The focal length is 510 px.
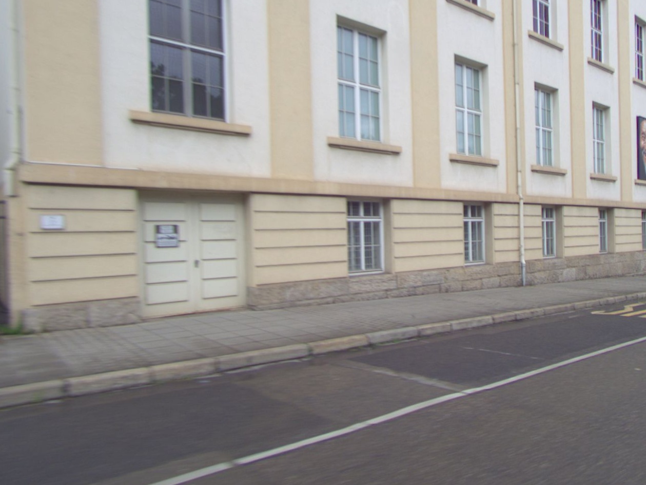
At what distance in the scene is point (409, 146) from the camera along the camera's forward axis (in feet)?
46.3

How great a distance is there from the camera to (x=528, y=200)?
676 inches

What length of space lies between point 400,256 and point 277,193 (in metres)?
4.02

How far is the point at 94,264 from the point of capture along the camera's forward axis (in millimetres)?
9485

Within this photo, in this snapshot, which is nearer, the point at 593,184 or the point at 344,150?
the point at 344,150

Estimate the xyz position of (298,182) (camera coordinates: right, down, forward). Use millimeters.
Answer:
(-536, -1321, 11798)

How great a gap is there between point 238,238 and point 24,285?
400 cm

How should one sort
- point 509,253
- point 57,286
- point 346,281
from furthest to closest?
1. point 509,253
2. point 346,281
3. point 57,286

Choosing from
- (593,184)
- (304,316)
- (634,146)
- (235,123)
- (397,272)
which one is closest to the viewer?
(304,316)

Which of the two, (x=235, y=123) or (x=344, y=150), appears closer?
(x=235, y=123)

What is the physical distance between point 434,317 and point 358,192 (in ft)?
13.3

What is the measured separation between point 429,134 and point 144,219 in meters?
8.11

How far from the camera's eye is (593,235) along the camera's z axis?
65.9ft

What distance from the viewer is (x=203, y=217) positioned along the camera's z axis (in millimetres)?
11016

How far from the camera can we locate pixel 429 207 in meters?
14.4

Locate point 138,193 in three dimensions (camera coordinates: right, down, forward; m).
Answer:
(-3.53, -0.91, 10.29)

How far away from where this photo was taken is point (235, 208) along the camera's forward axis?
37.5 feet

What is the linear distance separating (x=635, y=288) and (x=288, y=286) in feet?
37.7

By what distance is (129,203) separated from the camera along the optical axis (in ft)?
32.2

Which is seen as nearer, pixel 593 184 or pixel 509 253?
pixel 509 253

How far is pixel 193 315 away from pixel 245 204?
254 cm

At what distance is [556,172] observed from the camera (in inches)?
734

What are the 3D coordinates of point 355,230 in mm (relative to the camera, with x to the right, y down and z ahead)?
(905, -297, 13773)
